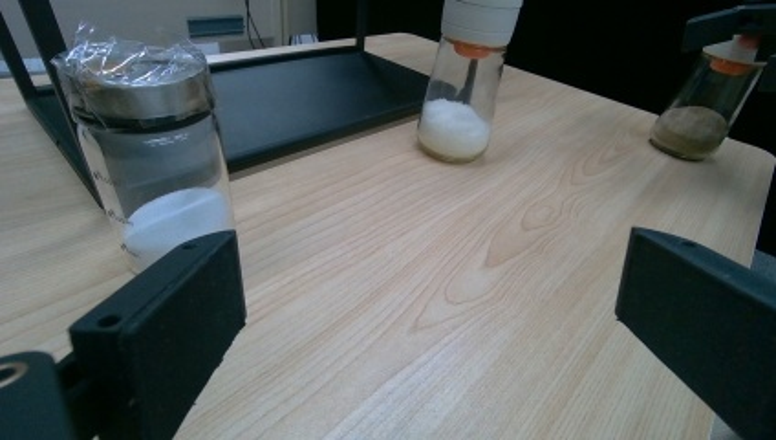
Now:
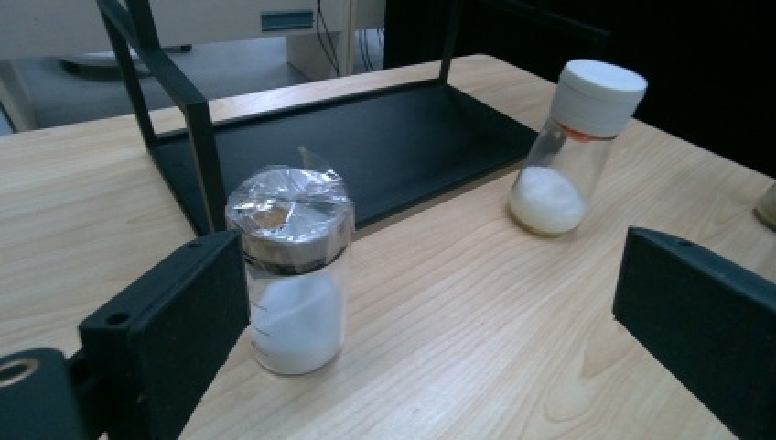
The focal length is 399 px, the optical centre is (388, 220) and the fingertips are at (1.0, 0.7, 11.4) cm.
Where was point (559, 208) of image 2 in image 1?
[463, 130]
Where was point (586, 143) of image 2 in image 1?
[479, 59]
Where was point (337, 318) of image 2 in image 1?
[223, 221]
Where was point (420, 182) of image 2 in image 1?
[328, 122]
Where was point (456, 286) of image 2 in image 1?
[360, 204]
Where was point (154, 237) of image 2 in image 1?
[25, 176]
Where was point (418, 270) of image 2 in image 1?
[321, 192]
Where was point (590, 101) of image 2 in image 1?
[473, 9]
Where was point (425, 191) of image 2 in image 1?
[332, 127]
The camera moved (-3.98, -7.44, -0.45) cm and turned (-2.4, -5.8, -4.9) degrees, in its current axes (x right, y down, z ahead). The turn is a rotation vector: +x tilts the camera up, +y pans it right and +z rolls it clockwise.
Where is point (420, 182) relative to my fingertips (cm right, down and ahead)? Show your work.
Match in image 1: (328, 122)
Lens distortion: small
With the camera's turn undone = (328, 122) rotated by (2.4, 5.8, 4.9) degrees = (378, 102)
Parallax in y = 102 − 182 = -80 px
Pixels from centre = 102 − 220 = -118 px
Depth = (focal length × move down − pixels from centre × move ahead) ÷ parallax = (399 × (-7.44) − (-118) × (-0.45)) ÷ (-80) = (-2968.56 − 53.1) ÷ (-80) = -3021.66 ÷ (-80) = 37.8 cm
Right of the camera = (x − centre x) × depth ÷ focal length = (420 − 388) × 37.8 ÷ 399 = 3.0 cm
Down from the camera = (y − centre y) × depth ÷ focal length = (182 − 220) × 37.8 ÷ 399 = -3.6 cm
From the fingertips = (right, down, depth) − fingertips = (3.0, -3.6, 37.8) − (1.0, 0.7, 11.4) = (2.0, -4.3, 26.4) cm
Would closing now pinch that exact spot? no
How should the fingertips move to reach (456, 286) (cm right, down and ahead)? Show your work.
Match in image 1: (360, 204)
Lens distortion: small
With the camera's turn undone = (360, 204) rotated by (2.4, 5.8, 4.9) degrees = (403, 187)
Parallax in y = 187 − 286 = -99 px
Pixels from centre = 187 − 220 = -33 px
Depth = (focal length × move down − pixels from centre × move ahead) ÷ parallax = (399 × (-7.44) − (-33) × (-0.45)) ÷ (-99) = (-2968.56 − 14.85) ÷ (-99) = -2983.41 ÷ (-99) = 30.1 cm
Right of the camera = (x − centre x) × depth ÷ focal length = (456 − 388) × 30.1 ÷ 399 = 5.1 cm
Down from the camera = (y − centre y) × depth ÷ focal length = (286 − 220) × 30.1 ÷ 399 = 5.0 cm
From the fingertips = (right, down, depth) − fingertips = (5.1, 5.0, 30.1) − (1.0, 0.7, 11.4) = (4.1, 4.3, 18.7) cm
Would closing now pinch that exact spot? no
